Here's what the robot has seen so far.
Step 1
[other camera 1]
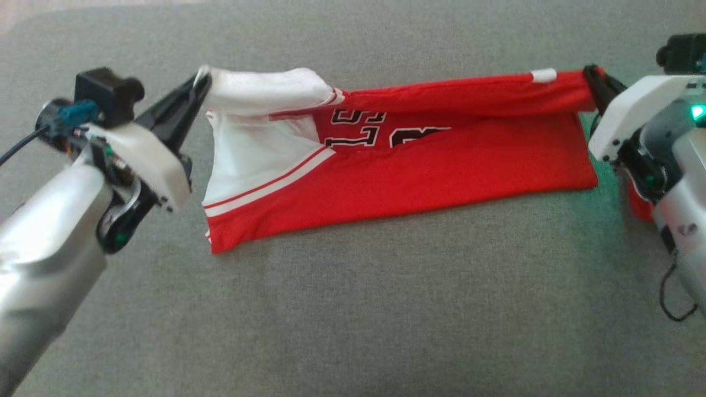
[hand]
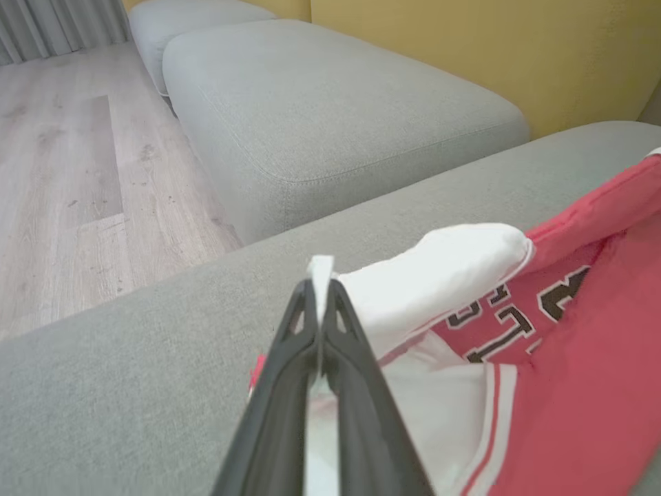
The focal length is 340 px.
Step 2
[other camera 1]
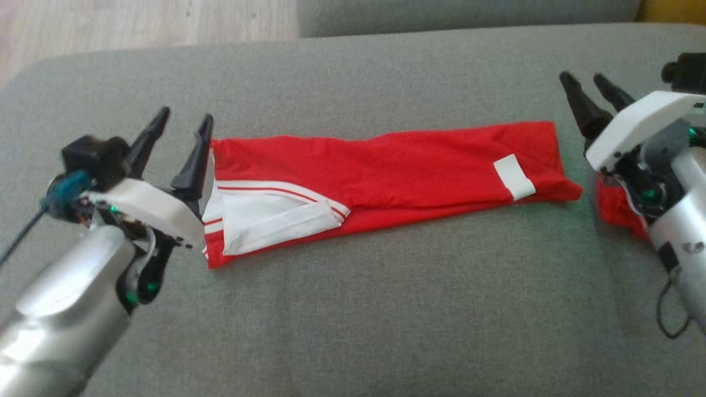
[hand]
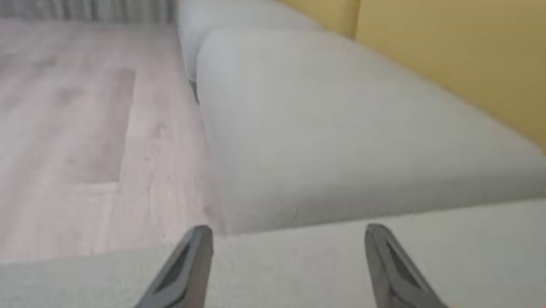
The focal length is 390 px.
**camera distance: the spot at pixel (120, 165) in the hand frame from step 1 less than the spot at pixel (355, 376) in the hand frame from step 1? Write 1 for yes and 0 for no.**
0

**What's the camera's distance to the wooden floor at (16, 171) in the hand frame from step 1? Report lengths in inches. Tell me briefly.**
That's 46.9 inches.

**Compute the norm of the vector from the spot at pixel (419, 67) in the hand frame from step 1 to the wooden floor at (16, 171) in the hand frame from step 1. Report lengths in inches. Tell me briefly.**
I'd say 57.0 inches.

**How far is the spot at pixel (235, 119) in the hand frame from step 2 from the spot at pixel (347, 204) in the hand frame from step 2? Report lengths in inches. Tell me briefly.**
Approximately 12.7 inches.

